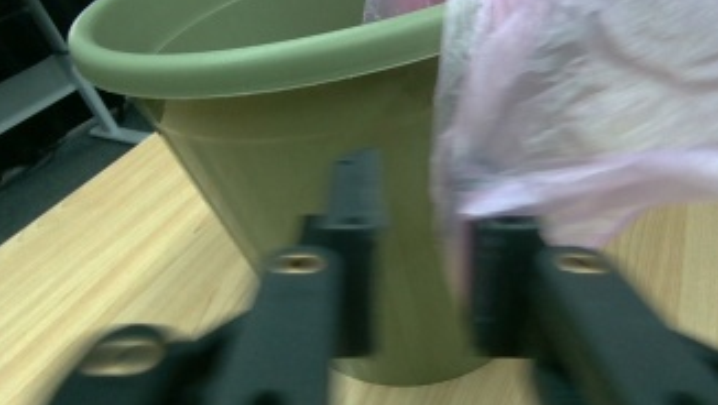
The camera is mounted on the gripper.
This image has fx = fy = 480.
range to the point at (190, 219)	0.406 metres
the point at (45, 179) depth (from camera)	1.840 metres
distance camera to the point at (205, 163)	0.163 metres
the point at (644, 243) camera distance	0.290 metres
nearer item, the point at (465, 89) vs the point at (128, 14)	the point at (465, 89)
